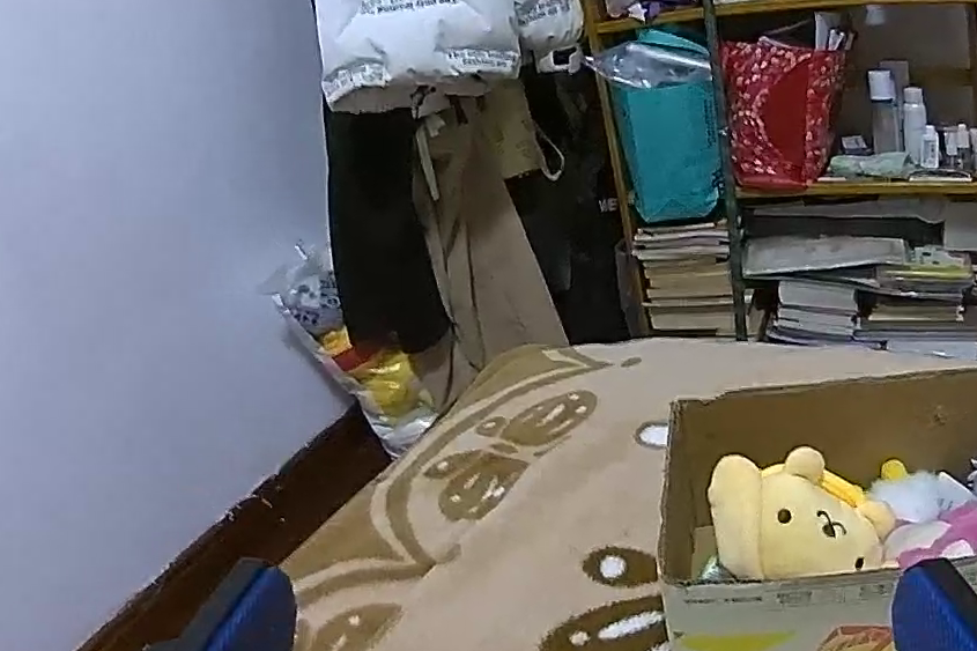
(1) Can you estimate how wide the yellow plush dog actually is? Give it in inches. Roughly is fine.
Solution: Looks like 2in.
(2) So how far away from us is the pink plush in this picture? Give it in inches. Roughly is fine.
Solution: Estimated at 12in.
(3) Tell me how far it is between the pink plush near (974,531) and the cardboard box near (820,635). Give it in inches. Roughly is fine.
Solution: About 4in.
